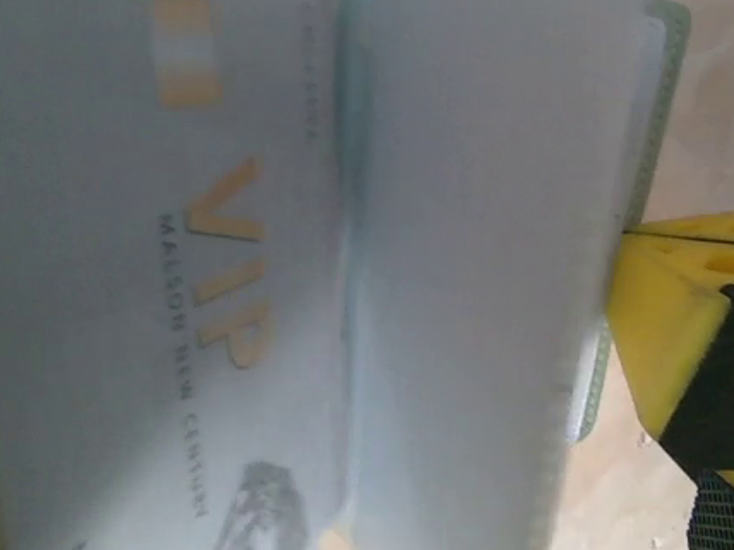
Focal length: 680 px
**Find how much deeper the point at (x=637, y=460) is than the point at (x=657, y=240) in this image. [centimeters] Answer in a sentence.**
Depth-wise, the point at (x=637, y=460) exceeds the point at (x=657, y=240) by 6.2 centimetres.

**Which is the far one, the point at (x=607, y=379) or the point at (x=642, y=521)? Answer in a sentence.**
Of the point at (x=607, y=379) and the point at (x=642, y=521), the one sitting further away is the point at (x=642, y=521).

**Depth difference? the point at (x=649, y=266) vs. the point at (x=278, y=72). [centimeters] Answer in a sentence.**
The depth of the point at (x=649, y=266) minus the depth of the point at (x=278, y=72) comes out to 4.4 centimetres.

